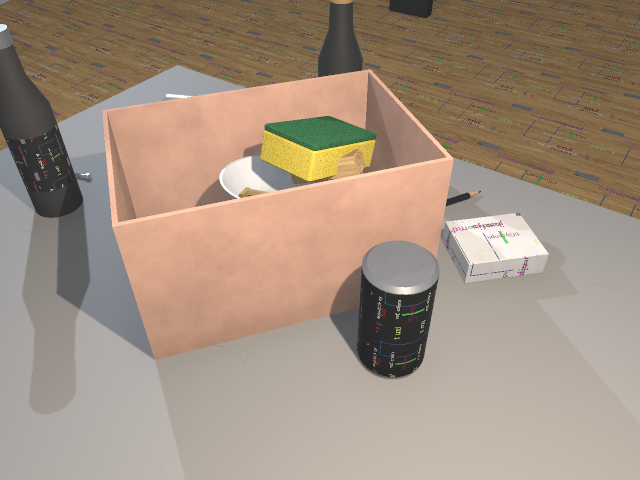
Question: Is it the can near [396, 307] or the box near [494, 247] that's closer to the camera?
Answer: the can

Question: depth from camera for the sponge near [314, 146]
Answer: ~54 centimetres

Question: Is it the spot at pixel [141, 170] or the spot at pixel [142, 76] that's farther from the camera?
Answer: the spot at pixel [142, 76]

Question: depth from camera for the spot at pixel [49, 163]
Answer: ~68 centimetres

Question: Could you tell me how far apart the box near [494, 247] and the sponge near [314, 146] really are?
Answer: ~24 centimetres

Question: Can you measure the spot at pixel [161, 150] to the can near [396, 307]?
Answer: ~33 centimetres

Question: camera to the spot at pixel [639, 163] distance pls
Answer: ~213 centimetres

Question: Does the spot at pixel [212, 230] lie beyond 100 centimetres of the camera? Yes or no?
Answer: no

